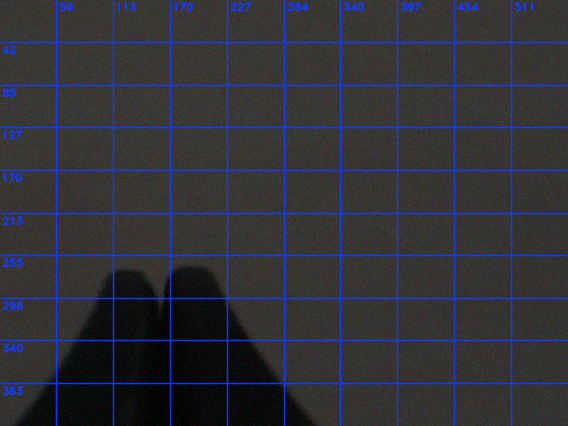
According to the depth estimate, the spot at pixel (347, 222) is 45.2 centimetres from the camera.
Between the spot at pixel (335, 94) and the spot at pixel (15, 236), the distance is 18.9 centimetres.
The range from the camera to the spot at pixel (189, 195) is 47.1 centimetres.
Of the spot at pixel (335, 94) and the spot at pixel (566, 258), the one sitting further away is the spot at pixel (335, 94).
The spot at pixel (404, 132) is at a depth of 50.6 centimetres.
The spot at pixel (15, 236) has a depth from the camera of 45.0 centimetres.
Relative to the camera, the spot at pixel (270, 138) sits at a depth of 50.5 centimetres.
